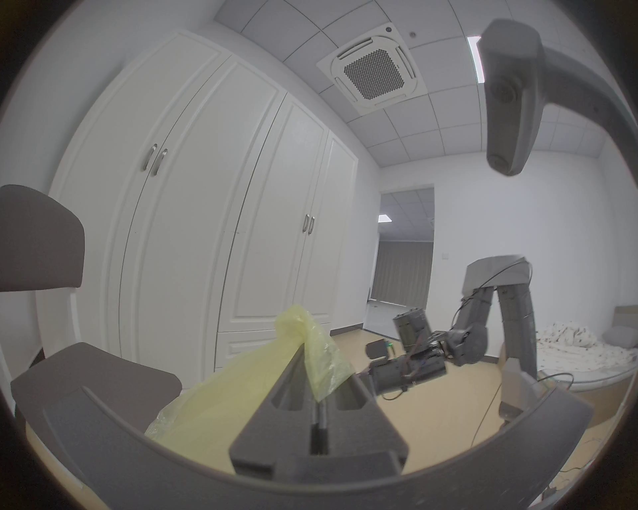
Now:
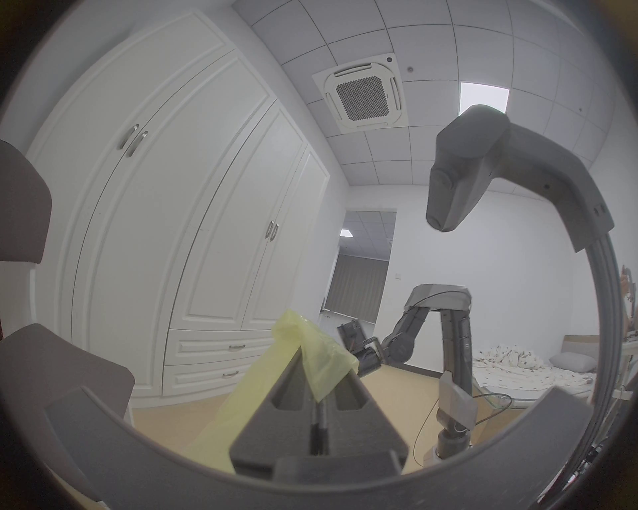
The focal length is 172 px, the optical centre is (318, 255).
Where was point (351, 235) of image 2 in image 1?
[390, 220]
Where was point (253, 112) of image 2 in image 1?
[267, 110]
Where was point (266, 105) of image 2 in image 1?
[278, 101]
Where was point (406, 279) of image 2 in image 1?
[455, 259]
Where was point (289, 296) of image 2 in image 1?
[335, 288]
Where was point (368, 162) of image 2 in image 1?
[394, 140]
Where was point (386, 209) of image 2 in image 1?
[422, 186]
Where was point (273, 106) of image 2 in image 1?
[285, 100]
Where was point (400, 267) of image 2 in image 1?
[446, 246]
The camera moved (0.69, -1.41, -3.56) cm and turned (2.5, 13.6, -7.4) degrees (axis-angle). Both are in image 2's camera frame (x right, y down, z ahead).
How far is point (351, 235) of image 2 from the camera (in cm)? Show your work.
In image 1: (390, 220)
Lens distortion: small
Without the rotation = (390, 220) rotated by (-2.5, -13.6, 7.4) degrees = (348, 236)
Parallax in x = 348 - 351 = -3 px, too small to triangulate
Depth by eye ~ 576.3 cm
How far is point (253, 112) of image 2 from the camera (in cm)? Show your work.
In image 1: (267, 110)
Lens distortion: too large to triangulate
Depth by eye ~ 71.1 cm
